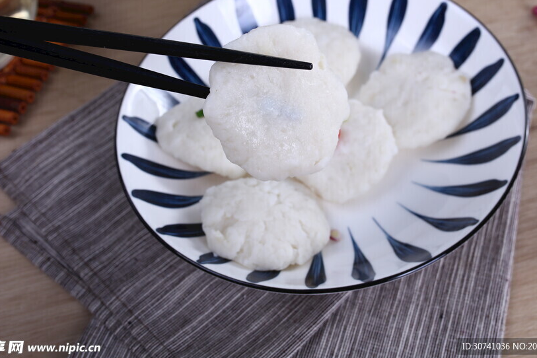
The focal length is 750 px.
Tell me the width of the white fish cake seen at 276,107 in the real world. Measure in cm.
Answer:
Approximately 6.2 centimeters
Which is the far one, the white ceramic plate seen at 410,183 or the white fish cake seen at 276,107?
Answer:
The white ceramic plate
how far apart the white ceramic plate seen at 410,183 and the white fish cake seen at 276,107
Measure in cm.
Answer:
Approximately 11.9 centimeters
